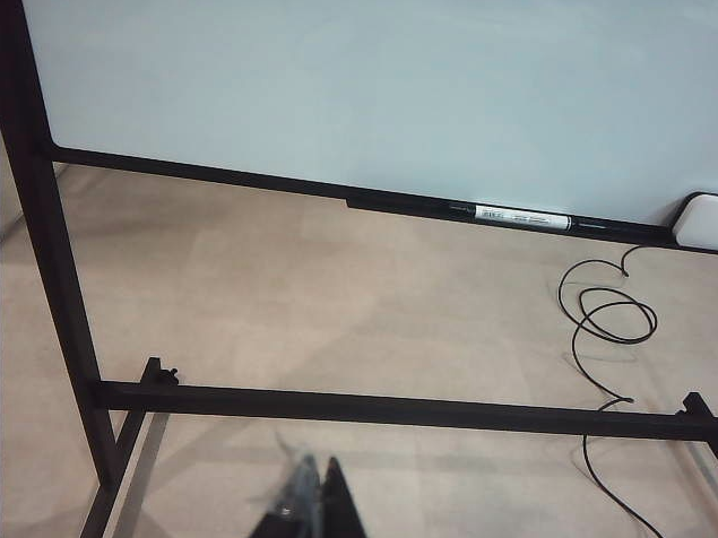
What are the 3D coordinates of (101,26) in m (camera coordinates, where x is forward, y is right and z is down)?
(0.443, -0.219, -0.207)

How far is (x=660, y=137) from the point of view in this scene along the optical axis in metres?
0.516

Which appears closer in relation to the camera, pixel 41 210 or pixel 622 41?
pixel 622 41

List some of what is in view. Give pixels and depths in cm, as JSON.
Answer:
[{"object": "black stand crossbar", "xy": [392, 408], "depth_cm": 78.3}]

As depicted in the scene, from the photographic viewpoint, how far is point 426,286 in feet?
5.119

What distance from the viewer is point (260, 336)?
1308mm

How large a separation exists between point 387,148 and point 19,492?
3.021 feet

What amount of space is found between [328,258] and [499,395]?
2.160 ft

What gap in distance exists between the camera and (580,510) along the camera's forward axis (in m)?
1.048

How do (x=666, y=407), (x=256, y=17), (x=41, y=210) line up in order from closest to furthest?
(x=256, y=17) → (x=41, y=210) → (x=666, y=407)

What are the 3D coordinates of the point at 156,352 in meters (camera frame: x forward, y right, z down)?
(1.222, -0.476, 0.196)

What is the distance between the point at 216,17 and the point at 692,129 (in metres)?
0.467

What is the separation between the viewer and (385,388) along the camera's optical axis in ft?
4.030

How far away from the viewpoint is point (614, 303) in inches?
64.10

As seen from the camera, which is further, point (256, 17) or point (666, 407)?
point (666, 407)

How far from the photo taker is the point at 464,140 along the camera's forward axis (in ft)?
1.687

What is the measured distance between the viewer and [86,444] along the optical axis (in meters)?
1.018

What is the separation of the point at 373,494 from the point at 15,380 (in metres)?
0.795
